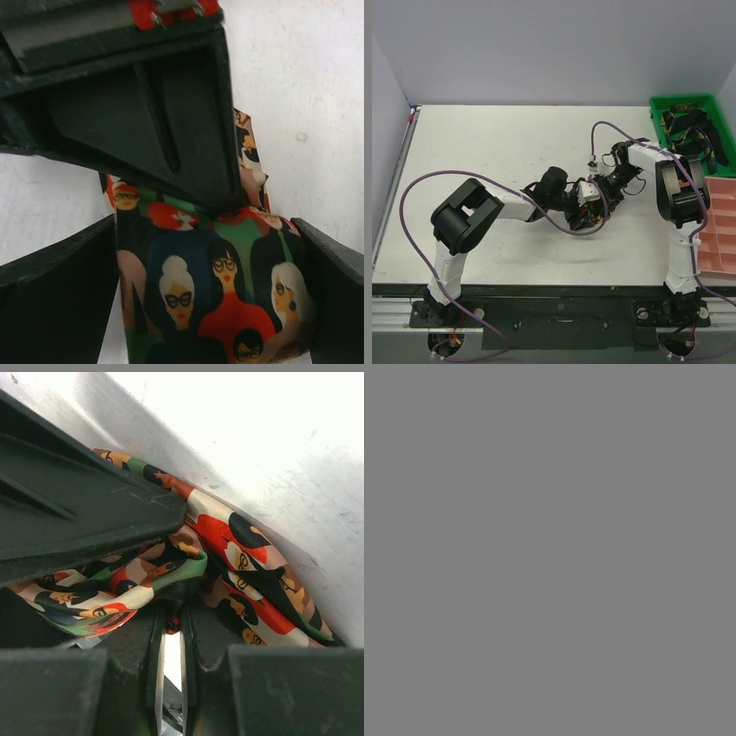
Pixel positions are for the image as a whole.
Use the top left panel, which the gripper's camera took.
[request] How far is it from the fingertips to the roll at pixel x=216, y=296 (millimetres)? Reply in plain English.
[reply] The separation between the fingertips and the roll at pixel x=216, y=296 measures 57 millimetres.
